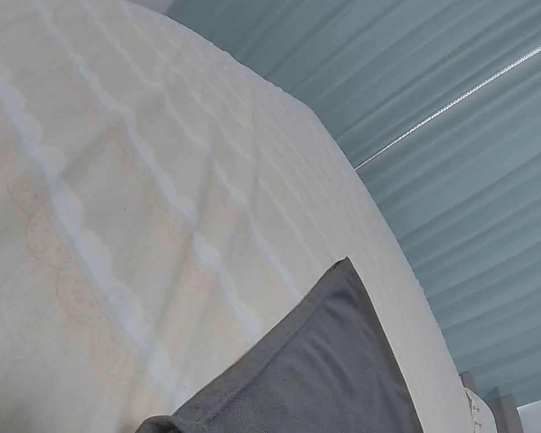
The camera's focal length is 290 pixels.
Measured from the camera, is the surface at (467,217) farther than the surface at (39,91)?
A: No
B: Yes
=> B: Yes
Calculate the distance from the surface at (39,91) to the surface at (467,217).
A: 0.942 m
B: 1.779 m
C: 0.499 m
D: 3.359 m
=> B: 1.779 m
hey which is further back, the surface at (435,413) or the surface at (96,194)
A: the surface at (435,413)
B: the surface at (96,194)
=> A: the surface at (435,413)
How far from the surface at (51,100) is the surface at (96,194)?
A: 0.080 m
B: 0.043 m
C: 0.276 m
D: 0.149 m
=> A: 0.080 m
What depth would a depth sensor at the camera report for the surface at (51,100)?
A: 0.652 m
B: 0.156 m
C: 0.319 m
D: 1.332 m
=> B: 0.156 m
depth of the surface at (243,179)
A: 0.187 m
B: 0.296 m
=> B: 0.296 m
